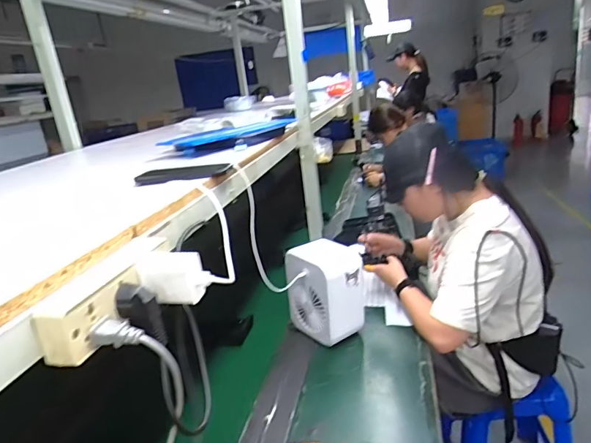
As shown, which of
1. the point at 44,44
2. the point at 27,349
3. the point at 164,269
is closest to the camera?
the point at 27,349

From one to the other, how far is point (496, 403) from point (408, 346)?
39.5cm

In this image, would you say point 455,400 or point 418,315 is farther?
point 455,400

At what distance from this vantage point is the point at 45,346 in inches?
14.15

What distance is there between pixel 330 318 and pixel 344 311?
0.036m

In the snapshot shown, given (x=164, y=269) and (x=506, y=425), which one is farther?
(x=506, y=425)

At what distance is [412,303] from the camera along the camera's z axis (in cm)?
108.0

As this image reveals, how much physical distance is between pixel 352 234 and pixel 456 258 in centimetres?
69.8

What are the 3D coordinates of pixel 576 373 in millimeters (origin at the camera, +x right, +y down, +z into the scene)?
(897, 485, 1395)

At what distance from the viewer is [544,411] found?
125.0 centimetres

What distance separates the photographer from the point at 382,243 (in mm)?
1343

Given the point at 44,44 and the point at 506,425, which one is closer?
the point at 506,425

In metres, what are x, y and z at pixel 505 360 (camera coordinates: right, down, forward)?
(0.558, 0.370, 1.161)

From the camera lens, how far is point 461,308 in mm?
1001

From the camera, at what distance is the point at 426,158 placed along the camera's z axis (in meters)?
1.097

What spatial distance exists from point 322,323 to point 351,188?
1.584 meters

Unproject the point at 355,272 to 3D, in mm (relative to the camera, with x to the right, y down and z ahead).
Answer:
(135, 115, 997)

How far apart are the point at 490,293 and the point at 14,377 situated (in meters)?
0.964

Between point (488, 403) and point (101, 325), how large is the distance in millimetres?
1142

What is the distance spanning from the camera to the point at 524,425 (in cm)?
162.9

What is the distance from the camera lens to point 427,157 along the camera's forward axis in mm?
1096

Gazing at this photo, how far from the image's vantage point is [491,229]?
3.352ft

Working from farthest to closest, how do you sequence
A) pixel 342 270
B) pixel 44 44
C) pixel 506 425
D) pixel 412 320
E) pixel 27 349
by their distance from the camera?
pixel 44 44 → pixel 506 425 → pixel 412 320 → pixel 342 270 → pixel 27 349
